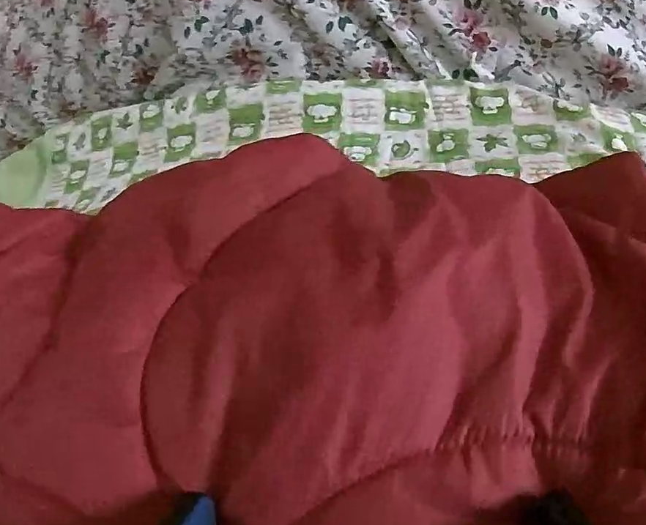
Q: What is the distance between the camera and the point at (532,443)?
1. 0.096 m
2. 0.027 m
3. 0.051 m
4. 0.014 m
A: 1
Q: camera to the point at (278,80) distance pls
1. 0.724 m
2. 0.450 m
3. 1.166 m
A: 2
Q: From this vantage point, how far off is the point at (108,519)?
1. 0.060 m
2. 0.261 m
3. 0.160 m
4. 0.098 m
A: 4
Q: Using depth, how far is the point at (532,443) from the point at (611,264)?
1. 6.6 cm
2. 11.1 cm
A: 1
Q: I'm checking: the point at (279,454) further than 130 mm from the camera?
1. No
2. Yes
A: 1
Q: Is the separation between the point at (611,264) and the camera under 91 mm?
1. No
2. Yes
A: 1
